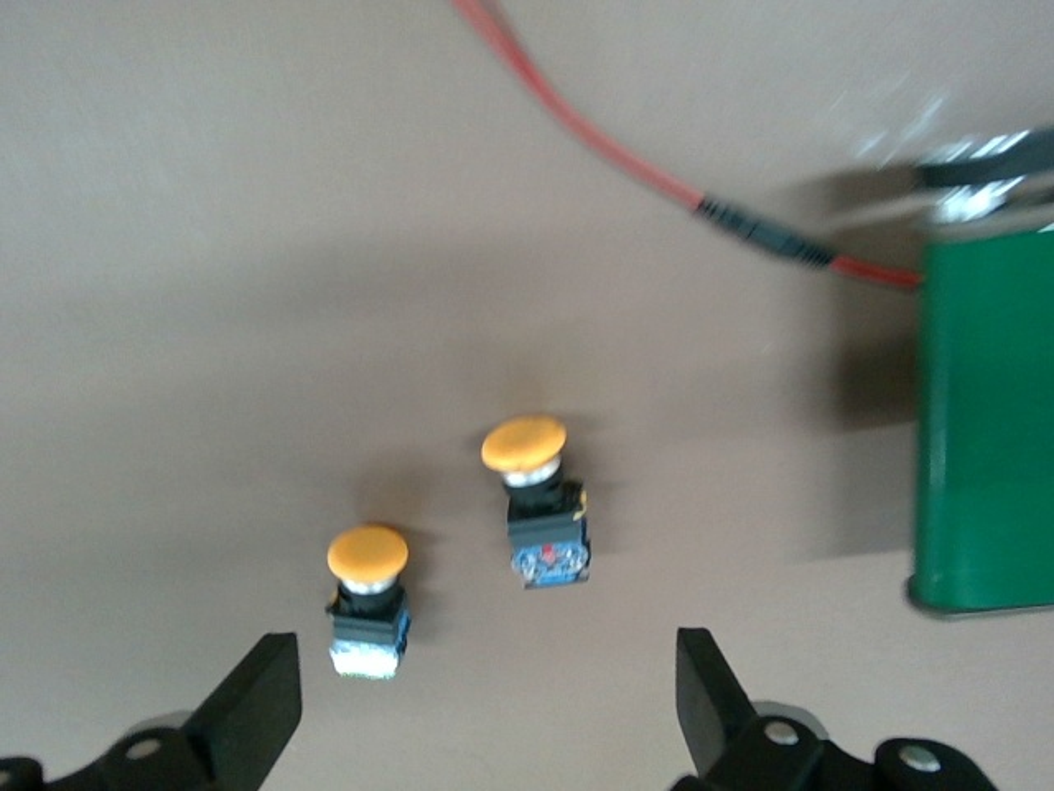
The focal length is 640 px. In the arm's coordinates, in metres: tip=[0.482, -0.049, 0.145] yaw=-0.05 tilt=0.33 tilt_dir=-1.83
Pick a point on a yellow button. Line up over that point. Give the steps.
Yellow button: at (524, 444)
Going straight down, the gripper lands at: (532, 407)
Error right in the picture ≈ -0.003 m
Error up in the picture ≈ -0.008 m
Picture right, in the arm's axes = (cos(yaw), sin(yaw)) = (cos(-0.05), sin(-0.05)) = (0.999, -0.050)
Picture up, in the arm's axes = (-sin(yaw), cos(yaw)) = (0.050, 0.999)
Move = error right · picture right + error up · picture up = -0.003 · (0.999, -0.050) + (-0.008) · (0.050, 0.999) = (-0.003, -0.008) m
New position = tip + move = (0.482, -0.049) + (-0.003, -0.008) = (0.479, -0.057) m
Distance to move = √((-0.003)² + (-0.008)²) = 0.009 m
Lined up before the move (within 0.02 m)? 0.009 < 0.02, so yes
